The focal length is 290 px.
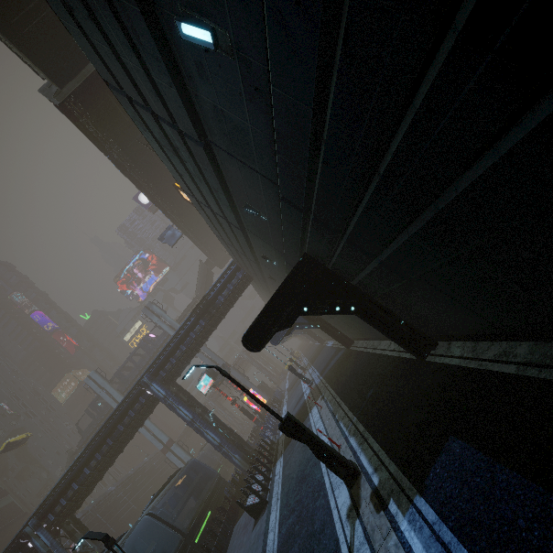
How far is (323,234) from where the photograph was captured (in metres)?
7.39

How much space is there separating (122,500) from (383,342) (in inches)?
2216

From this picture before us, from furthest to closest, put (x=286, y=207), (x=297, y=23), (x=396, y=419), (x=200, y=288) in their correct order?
(x=200, y=288), (x=396, y=419), (x=286, y=207), (x=297, y=23)

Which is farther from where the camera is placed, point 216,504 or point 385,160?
point 216,504

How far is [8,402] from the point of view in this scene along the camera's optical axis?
70.7m

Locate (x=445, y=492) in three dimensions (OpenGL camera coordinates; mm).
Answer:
(2931, -3727, -5139)

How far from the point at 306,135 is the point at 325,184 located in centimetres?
108

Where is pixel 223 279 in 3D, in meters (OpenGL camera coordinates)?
(-4.78, -0.24, -26.77)

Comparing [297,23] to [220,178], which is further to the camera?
[220,178]

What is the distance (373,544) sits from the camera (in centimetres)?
595

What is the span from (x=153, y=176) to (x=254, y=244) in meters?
18.2

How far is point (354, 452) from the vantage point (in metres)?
9.46

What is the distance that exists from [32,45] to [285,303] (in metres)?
20.6

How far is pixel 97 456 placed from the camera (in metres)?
24.3

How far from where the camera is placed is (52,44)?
16.6 m

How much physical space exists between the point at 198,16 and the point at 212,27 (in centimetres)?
27

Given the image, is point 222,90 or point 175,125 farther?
point 175,125

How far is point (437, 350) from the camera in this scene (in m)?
8.69

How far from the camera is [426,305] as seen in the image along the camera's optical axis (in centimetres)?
764

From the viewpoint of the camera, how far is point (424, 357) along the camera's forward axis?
29.5ft

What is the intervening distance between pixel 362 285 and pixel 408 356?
11.7ft

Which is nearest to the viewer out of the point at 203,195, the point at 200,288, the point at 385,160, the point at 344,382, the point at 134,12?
the point at 385,160

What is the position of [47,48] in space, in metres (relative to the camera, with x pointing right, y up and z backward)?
(-13.03, 13.02, -16.48)
